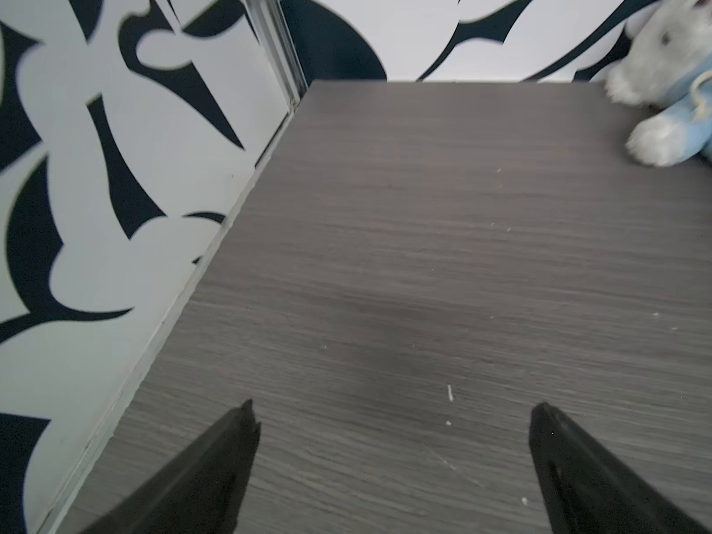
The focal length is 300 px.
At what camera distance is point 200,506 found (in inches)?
3.12

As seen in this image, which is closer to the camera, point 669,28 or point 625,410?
point 625,410

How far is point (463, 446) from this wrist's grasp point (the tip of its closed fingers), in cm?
12.7

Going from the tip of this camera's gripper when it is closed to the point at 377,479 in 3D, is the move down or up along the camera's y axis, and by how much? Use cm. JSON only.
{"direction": "down", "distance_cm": 8.0}

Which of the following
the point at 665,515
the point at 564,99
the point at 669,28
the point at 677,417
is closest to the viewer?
the point at 665,515

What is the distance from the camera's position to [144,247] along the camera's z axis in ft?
1.089

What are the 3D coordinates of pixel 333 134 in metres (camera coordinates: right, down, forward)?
(-0.029, -0.170, 0.409)

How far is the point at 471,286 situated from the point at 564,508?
183mm

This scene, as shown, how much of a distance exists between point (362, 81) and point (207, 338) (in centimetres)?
40.9

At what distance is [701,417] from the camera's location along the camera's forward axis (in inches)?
6.52

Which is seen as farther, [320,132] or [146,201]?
[320,132]

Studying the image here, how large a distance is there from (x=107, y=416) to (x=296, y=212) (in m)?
0.230

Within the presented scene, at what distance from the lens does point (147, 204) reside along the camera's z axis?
0.331 meters

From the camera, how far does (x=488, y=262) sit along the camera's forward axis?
25.2cm

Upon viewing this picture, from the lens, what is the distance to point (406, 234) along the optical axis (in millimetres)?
287

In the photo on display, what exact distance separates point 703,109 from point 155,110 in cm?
51.2

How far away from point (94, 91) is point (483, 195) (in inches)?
14.17

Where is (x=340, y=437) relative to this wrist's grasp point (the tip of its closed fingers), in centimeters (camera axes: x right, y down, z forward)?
(-2.0, 6.2, 11.5)

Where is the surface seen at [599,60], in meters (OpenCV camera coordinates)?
(0.311, -0.247, 0.341)

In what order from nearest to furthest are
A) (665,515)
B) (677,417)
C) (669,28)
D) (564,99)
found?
(665,515) < (677,417) < (669,28) < (564,99)

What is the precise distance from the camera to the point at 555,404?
188 millimetres

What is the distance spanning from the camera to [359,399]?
22.0 centimetres

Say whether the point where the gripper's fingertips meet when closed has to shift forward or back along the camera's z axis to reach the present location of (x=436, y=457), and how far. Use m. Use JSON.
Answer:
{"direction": "forward", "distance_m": 0.095}

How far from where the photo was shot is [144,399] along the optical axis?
26.8 centimetres

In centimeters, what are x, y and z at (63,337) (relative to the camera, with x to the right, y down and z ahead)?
(-24.5, 5.6, 28.4)

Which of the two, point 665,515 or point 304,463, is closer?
point 665,515

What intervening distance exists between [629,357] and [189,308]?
0.369 metres
